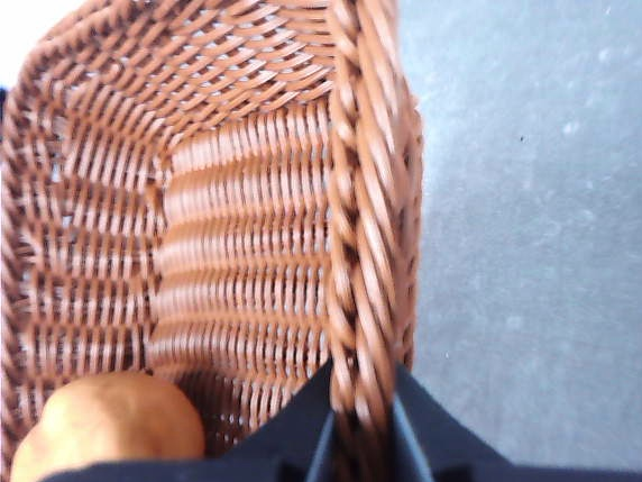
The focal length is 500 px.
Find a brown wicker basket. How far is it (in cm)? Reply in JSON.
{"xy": [226, 258], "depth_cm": 20.5}
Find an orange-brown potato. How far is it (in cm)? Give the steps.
Pixel: (107, 427)
Opposite edges: (14, 456), (190, 402)
Size in pixels = √((190 − 14)² + (456 − 402)²) = 184 px
Actual size ≈ 6.6 cm
Distance = focal length × actual size ÷ size in pixels = 500 × 6.6 ÷ 184 = 17.9 cm
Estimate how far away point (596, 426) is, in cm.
32.2
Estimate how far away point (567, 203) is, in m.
0.401
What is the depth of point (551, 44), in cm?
48.5
